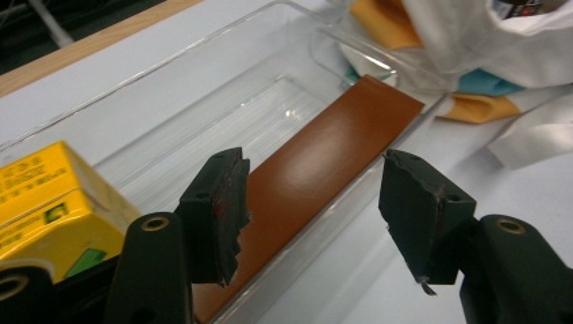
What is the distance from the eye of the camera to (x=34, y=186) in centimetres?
10.6

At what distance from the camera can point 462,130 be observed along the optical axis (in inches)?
10.21

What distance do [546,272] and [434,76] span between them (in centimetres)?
20.9

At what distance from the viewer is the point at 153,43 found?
1.134 ft

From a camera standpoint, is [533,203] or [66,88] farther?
[66,88]

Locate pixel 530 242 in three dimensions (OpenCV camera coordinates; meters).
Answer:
(0.049, 0.016, 0.059)

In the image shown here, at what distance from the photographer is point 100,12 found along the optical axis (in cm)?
155.6

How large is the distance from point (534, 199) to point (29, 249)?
302 mm

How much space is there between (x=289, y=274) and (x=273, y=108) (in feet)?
0.528

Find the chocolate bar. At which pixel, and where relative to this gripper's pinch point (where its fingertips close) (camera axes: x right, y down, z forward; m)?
(318, 176), offset (0.008, 0.000, 0.053)

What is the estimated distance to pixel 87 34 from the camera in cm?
145.3

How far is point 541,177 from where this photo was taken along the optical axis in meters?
0.233

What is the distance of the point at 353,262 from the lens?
201 mm

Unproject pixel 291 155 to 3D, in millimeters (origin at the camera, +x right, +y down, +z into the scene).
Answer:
(3, -4, 176)

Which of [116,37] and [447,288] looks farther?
[116,37]

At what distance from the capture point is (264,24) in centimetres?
25.3

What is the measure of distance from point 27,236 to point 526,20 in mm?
276
